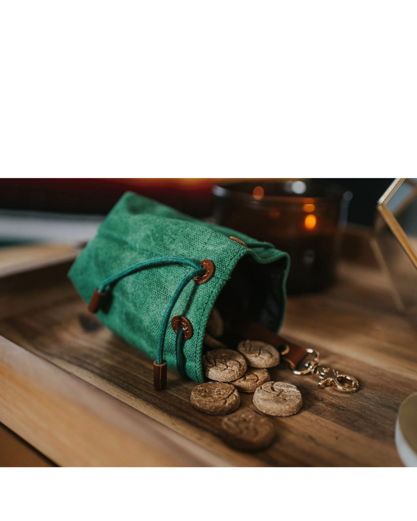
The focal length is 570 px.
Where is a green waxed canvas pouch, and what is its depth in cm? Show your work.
Position in the image: (162, 281)
Endpoints: (76, 261), (285, 295)
Size in the image = sqrt((285 - 76)**2 + (295 - 261)**2) = 212 px
Physical size ~ 13.1 cm
Distance from the camera = focal length * physical size / size in the image = 570 * 13.1 / 212 = 35.2 cm
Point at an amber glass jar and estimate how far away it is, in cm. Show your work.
Position in the image: (289, 223)
Endpoints: (218, 185), (337, 251)
Size in the image = sqrt((337 - 218)**2 + (251 - 185)**2) = 136 px
Physical size ~ 10.8 cm
Distance from the camera = focal length * physical size / size in the image = 570 * 10.8 / 136 = 45.3 cm
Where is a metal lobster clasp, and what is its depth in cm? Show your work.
Position in the image: (335, 379)
Endpoints: (311, 371), (357, 388)
Size in the image = sqrt((357 - 311)**2 + (388 - 371)**2) = 49 px
Physical size ~ 2.9 cm
Distance from the camera = focal length * physical size / size in the image = 570 * 2.9 / 49 = 33.7 cm
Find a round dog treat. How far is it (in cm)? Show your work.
Position in the image: (247, 430)
Endpoints: (221, 426), (274, 434)
Size in the image = sqrt((274 - 221)**2 + (434 - 426)**2) = 54 px
Physical size ~ 2.7 cm
Distance from the camera = focal length * physical size / size in the image = 570 * 2.7 / 54 = 28.5 cm
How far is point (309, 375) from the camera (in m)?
0.34
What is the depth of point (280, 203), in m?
0.43
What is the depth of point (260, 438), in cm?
27.9
